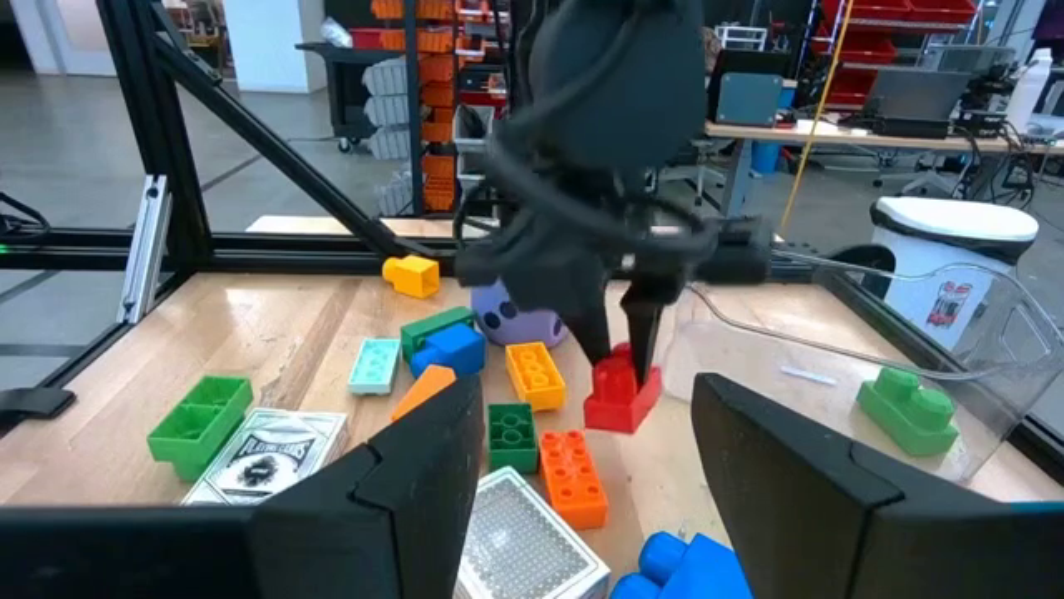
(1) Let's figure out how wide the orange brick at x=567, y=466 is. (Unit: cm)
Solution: 3.0
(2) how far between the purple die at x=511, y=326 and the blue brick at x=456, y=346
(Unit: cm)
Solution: 6.0
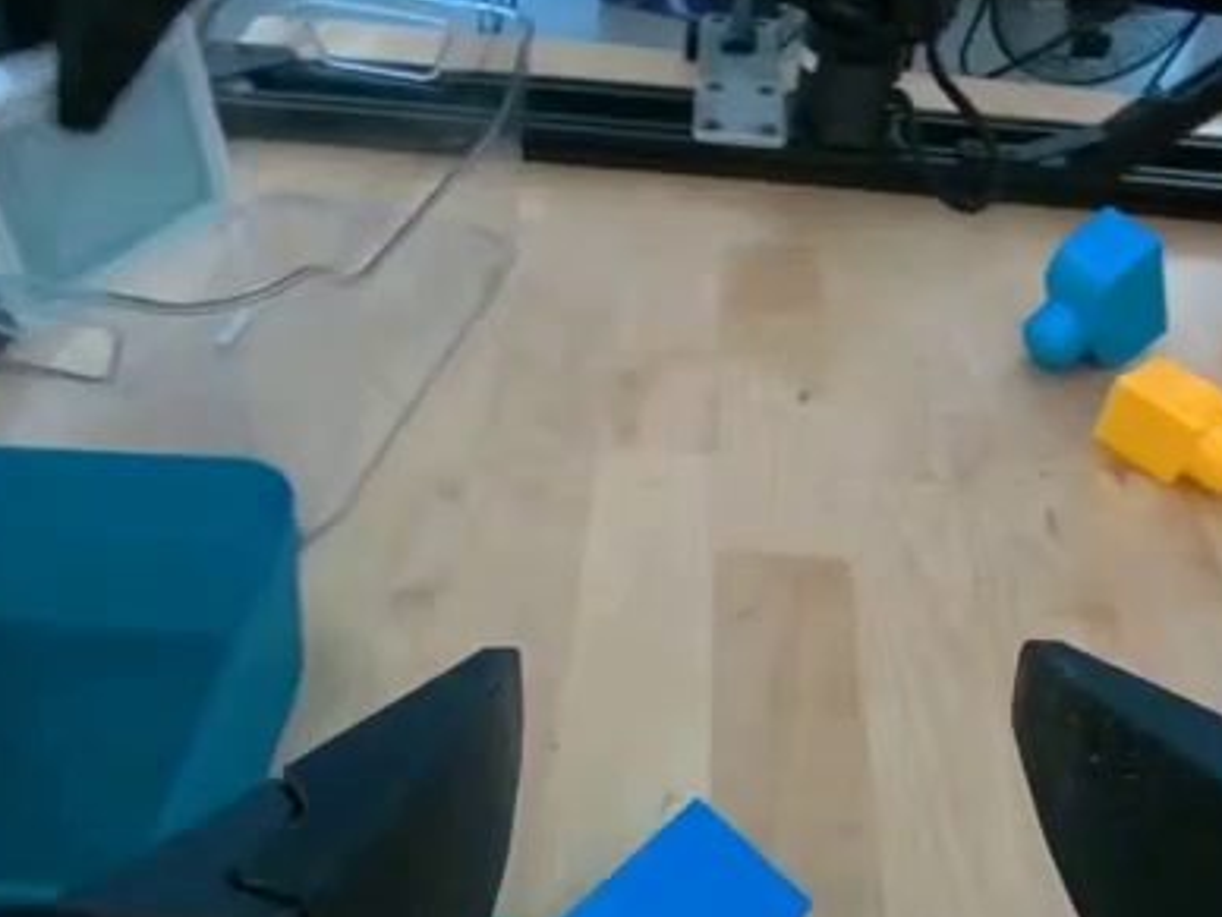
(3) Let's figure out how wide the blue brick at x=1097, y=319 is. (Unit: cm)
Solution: 4.8
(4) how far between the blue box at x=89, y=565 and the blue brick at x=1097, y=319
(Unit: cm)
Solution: 38.7
